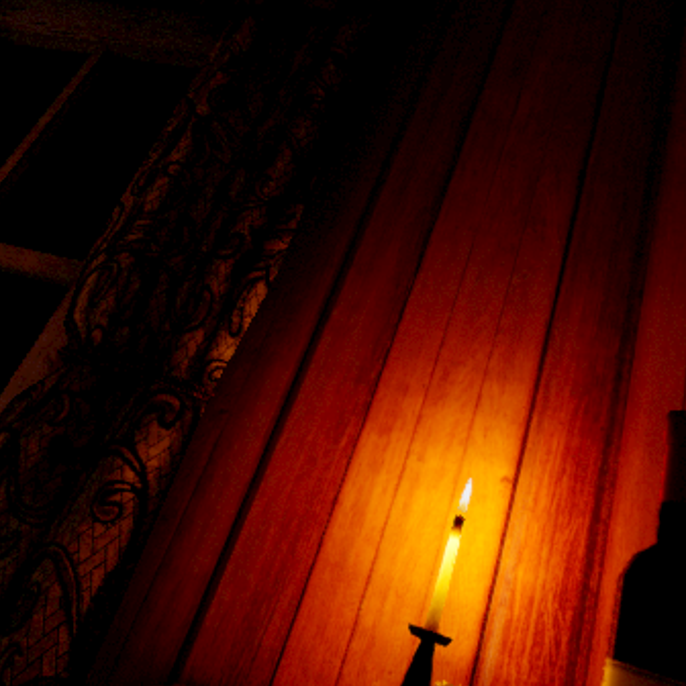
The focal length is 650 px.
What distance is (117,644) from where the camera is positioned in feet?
4.12

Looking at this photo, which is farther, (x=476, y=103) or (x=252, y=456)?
(x=476, y=103)

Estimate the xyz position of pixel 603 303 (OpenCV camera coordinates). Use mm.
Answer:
(518, -79, 1239)

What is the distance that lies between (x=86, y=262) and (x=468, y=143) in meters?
0.87

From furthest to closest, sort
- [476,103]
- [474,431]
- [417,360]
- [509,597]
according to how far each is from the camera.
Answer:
[476,103] → [417,360] → [474,431] → [509,597]

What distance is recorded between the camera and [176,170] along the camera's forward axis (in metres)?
1.43

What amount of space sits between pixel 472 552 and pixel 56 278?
112 cm

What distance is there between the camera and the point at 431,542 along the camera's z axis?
3.84 feet

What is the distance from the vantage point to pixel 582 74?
147cm

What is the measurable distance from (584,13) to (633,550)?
1.31m

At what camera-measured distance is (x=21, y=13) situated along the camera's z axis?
2075mm

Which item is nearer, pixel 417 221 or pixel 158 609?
pixel 158 609

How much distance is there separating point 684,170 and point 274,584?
1.15 meters

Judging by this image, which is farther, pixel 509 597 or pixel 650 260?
pixel 650 260

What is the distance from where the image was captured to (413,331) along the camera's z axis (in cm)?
133

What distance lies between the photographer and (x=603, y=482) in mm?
1122

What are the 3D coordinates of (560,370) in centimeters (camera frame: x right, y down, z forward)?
(41, 5, 121)

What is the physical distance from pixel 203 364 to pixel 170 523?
285mm

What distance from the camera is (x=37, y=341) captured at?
1534mm

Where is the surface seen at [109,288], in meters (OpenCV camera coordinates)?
(-0.43, -0.12, 1.33)

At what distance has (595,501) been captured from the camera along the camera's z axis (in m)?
1.12

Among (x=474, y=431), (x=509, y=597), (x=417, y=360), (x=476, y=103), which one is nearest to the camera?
(x=509, y=597)

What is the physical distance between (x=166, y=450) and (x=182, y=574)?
22 cm
